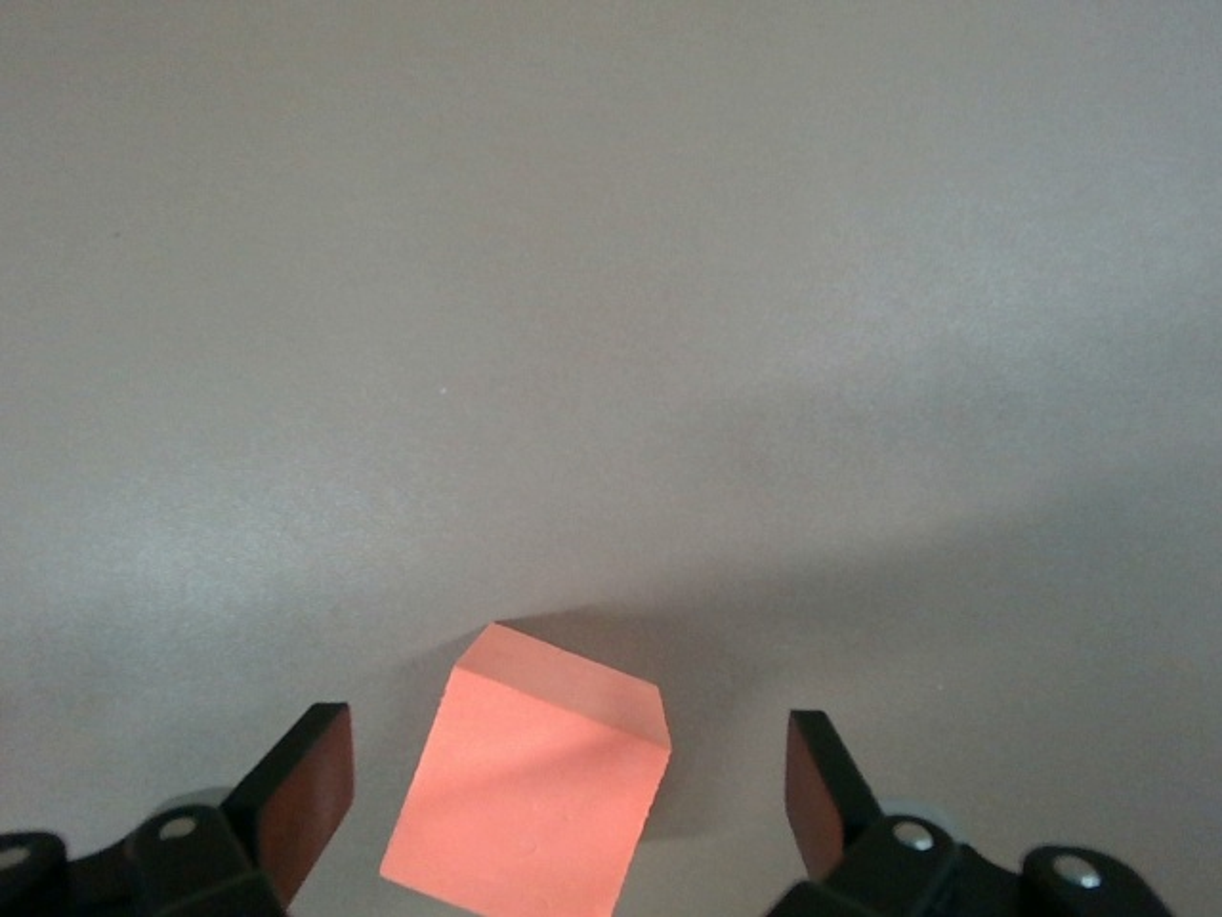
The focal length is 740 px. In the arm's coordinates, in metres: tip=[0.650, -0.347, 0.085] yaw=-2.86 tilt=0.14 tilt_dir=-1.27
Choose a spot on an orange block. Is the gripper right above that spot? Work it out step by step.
Orange block: at (531, 793)
Going straight down, the gripper lands at: (580, 699)
Offset right in the picture: about -0.013 m
Offset up in the picture: about -0.022 m
Picture right, in the arm's axes = (cos(yaw), sin(yaw)) = (cos(-2.86), sin(-2.86)) = (-0.961, -0.278)
Picture up, in the arm's axes = (-sin(yaw), cos(yaw)) = (0.278, -0.961)
Move = offset right * picture right + offset up * picture up = -0.013 * (-0.961, -0.278) + (-0.022) * (0.278, -0.961) = (0.006, 0.025) m
New position = tip + move = (0.650, -0.347) + (0.006, 0.025) = (0.656, -0.322) m
Distance to move = sqrt(0.006^2 + 0.025^2) = 0.026 m
Lined up (within 0.02 m)? 0.026 >= 0.02, so no
